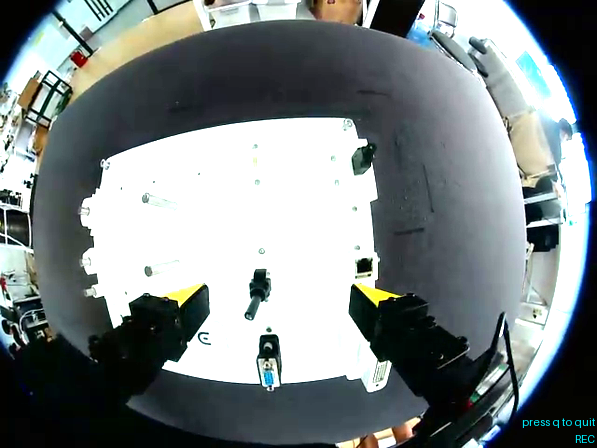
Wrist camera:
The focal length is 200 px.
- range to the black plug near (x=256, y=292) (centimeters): 11.1
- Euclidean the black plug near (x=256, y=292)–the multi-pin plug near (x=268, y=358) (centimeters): 5.3
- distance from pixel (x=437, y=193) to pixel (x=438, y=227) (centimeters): 3.7
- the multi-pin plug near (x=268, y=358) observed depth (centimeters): 11.1
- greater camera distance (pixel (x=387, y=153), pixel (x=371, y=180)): pixel (x=387, y=153)
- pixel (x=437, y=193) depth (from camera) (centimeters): 17.2
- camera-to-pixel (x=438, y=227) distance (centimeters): 16.9
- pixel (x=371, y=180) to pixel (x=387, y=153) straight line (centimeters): 6.1
